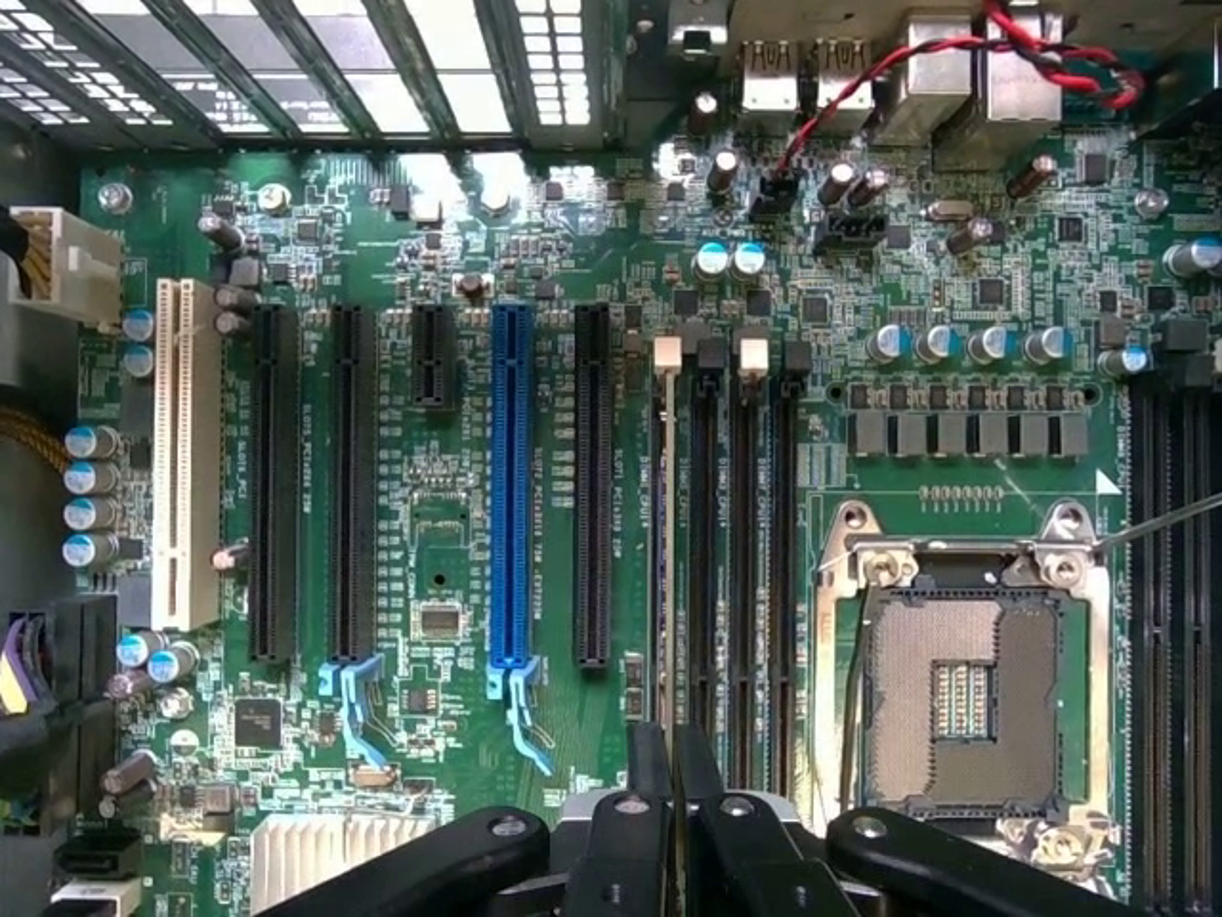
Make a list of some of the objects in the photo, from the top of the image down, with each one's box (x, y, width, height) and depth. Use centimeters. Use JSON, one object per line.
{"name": "green motherboard", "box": [82, 128, 1136, 789], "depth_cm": 19.3}
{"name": "silver capacitor", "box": [817, 162, 40, 44], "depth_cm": 18.4}
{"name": "silver capacitor", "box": [846, 168, 44, 40], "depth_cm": 18.5}
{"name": "silver capacitor", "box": [197, 214, 47, 38], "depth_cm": 18.5}
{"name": "silver capacitor", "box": [945, 218, 48, 38], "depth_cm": 18.5}
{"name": "silver capacitor", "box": [1163, 237, 59, 42], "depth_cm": 18.9}
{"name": "white PCI slot", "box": [151, 279, 70, 353], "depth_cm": 18.1}
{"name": "black PCIe slot", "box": [248, 304, 52, 359], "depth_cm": 19.0}
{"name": "black PCIe slot", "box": [573, 304, 40, 367], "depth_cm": 18.9}
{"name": "blue PCIe slot", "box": [489, 304, 46, 367], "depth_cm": 18.8}
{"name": "black RAM slot", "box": [411, 304, 47, 107], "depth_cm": 18.9}
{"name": "black PCIe slot", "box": [328, 306, 48, 355], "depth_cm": 18.9}
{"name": "silver capacitor", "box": [865, 323, 38, 40], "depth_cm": 18.8}
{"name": "silver capacitor", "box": [913, 325, 42, 40], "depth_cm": 18.7}
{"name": "silver capacitor", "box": [964, 327, 44, 38], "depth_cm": 18.7}
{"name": "silver capacitor", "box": [1023, 327, 44, 38], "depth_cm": 18.7}
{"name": "black PCIe slot", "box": [685, 371, 37, 365], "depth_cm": 19.3}
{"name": "black RAM slot", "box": [768, 374, 36, 425], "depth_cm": 19.4}
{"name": "black PCIe slot", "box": [727, 380, 33, 409], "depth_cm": 19.3}
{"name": "silver capacitor", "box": [101, 749, 57, 48], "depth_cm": 18.9}

